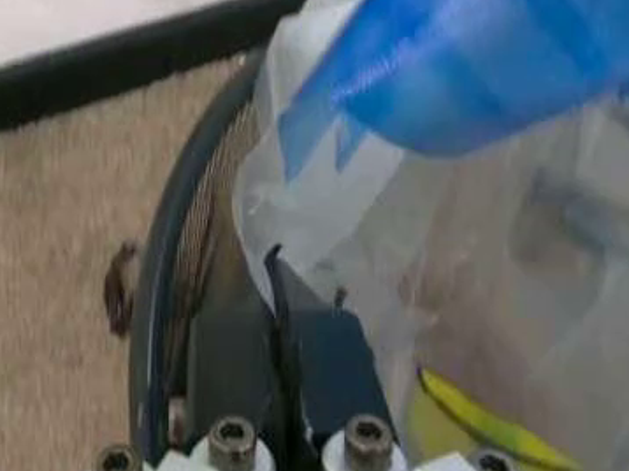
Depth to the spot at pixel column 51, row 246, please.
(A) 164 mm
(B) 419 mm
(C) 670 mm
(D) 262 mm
B
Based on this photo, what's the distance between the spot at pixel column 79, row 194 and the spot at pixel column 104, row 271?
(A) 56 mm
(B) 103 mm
A
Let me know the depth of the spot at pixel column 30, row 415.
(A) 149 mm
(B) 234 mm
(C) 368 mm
C
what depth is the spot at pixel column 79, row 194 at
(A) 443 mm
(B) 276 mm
A
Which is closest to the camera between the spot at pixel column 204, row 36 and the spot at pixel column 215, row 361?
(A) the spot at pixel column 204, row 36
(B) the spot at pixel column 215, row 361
B
